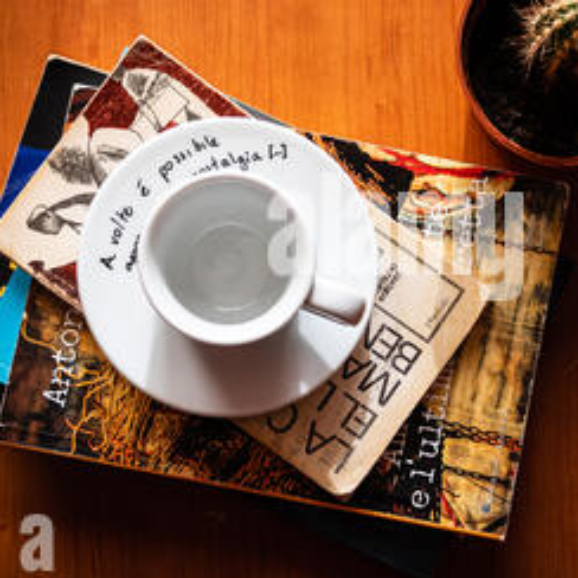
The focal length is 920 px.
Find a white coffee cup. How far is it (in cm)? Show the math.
Pixel: (235, 261)
Opposite edges: (145, 226), (363, 309)
Size in the image = √((363 - 145)² + (309 - 226)²) = 233 px
True size ≈ 8.8 cm
Depth = focal length × true size / size in the image = 920 × 8.8 / 233 = 34.7 cm
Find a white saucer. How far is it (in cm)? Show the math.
Pixel: (174, 349)
Opposite edges: (167, 403), (285, 129)
Size in the image = √((285 - 167)² + (403 - 129)²) = 298 px
True size ≈ 11.5 cm
Depth = focal length × true size / size in the image = 920 × 11.5 / 298 = 35.5 cm
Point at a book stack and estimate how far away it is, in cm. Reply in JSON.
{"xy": [311, 437], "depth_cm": 37.6}
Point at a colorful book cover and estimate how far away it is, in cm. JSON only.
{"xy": [437, 429], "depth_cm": 38.6}
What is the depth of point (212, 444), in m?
0.38
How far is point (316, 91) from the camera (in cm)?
40.8
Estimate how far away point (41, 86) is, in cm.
39.8
